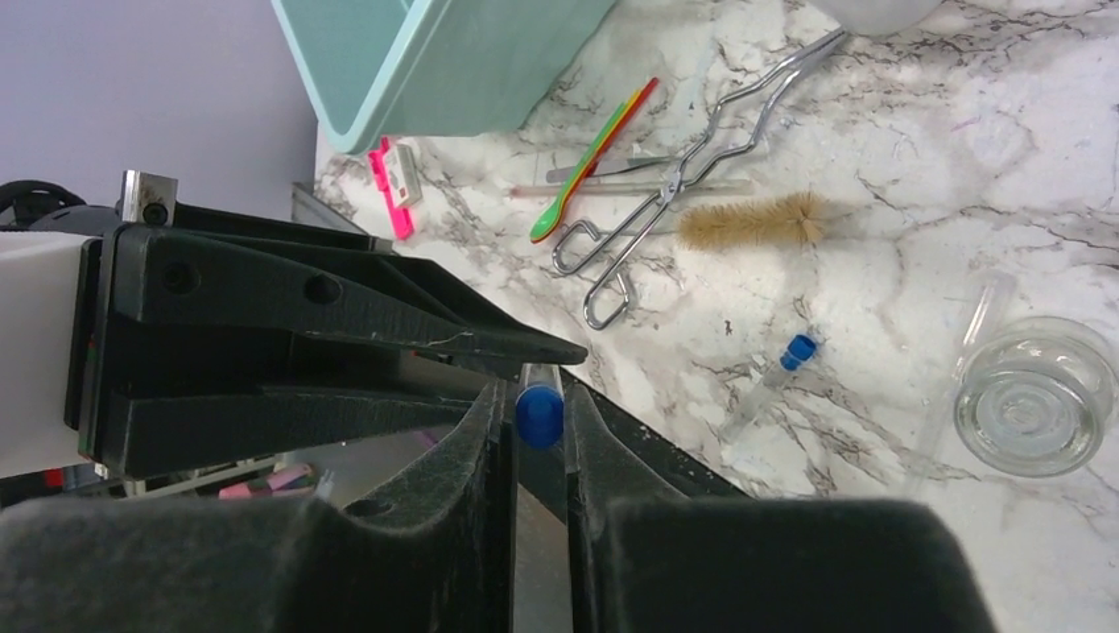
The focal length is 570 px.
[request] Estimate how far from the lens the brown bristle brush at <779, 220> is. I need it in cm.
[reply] Approx. 31.6 centimeters.
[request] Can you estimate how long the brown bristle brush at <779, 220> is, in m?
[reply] Approx. 0.086 meters.
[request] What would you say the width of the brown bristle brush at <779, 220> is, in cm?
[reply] Approx. 2.4 centimeters.
